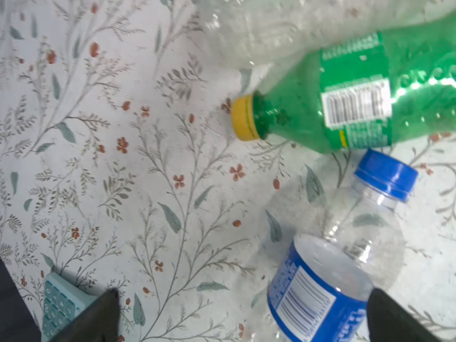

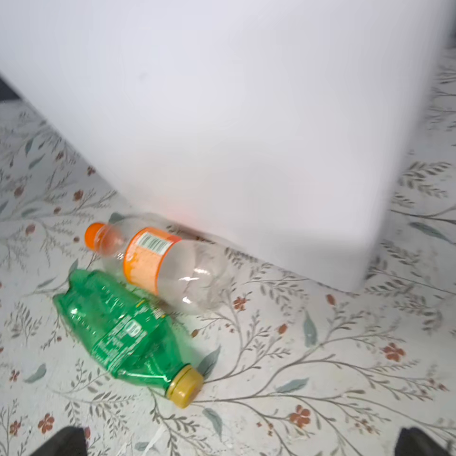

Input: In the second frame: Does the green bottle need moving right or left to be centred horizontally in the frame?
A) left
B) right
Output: B
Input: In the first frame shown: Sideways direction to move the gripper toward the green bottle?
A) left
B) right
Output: B
